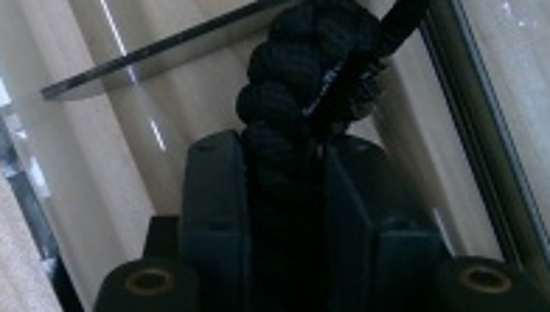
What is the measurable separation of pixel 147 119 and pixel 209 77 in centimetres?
1.5

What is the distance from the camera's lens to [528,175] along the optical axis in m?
0.126

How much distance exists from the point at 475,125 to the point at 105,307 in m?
0.084

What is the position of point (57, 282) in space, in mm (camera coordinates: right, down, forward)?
(-43, 25, 118)

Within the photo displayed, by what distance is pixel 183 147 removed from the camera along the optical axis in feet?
0.390

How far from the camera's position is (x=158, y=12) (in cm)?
11.5

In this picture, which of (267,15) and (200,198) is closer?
(200,198)

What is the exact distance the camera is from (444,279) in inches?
2.82

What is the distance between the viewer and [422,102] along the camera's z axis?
0.400ft

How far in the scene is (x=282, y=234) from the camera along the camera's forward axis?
0.302 feet

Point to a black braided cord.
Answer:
(298, 80)

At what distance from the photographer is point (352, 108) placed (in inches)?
3.66

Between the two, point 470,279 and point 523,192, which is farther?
point 523,192

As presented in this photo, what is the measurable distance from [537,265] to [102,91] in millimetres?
91

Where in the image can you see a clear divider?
(197, 46)

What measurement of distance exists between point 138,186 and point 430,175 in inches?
2.27

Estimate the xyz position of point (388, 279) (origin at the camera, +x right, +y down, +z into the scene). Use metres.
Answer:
(0.013, 0.015, 0.075)

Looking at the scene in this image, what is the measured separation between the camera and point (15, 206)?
0.380 ft
